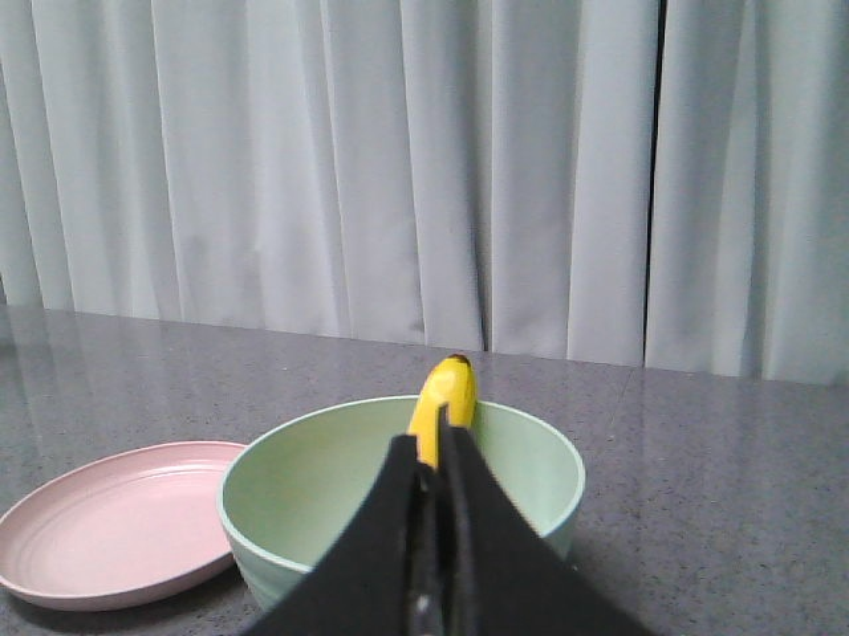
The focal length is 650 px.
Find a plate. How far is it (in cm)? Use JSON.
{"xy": [108, 524], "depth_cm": 49.3}
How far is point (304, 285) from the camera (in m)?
0.96
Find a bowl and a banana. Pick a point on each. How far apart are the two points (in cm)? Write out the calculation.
Bowl: at (333, 492), depth: about 43.5 cm
Banana: at (450, 390), depth: about 42.2 cm
Offset across the image: about 10.4 cm
Depth offset = 43.5 - 42.2 = 1.3 cm
Straight-line distance = sqrt(offset across the image^2 + depth offset^2) = sqrt(10.4^2 + 1.3^2) = 10.5 cm
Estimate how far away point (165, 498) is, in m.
0.52
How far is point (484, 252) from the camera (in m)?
0.84
